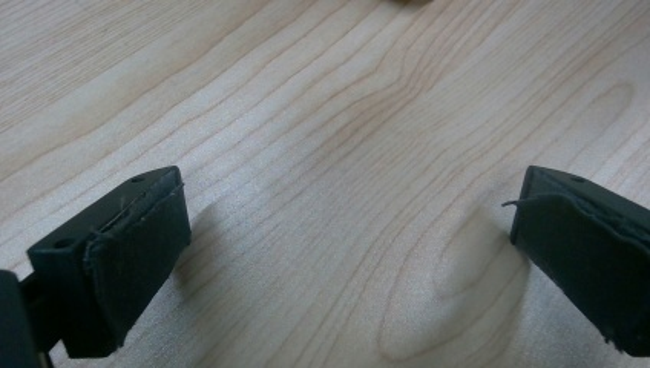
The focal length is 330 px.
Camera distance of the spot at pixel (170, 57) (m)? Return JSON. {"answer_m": 0.125}
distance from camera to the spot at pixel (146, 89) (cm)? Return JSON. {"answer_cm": 12.0}
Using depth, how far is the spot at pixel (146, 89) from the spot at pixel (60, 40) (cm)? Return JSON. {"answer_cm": 4.5}
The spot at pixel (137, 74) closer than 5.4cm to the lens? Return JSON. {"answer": false}
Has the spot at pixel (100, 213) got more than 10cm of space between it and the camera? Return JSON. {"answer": false}
